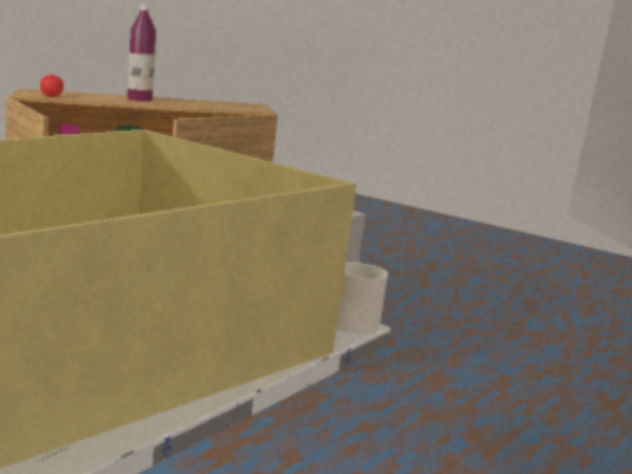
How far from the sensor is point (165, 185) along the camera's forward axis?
1255 millimetres

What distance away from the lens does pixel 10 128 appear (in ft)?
8.597

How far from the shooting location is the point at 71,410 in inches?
30.74

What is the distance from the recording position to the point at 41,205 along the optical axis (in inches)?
45.56

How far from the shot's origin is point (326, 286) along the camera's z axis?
1.050 metres

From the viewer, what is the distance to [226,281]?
905 mm

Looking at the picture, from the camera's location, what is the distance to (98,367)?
0.794 meters

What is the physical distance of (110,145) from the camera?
122.7cm

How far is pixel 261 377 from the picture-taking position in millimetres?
996
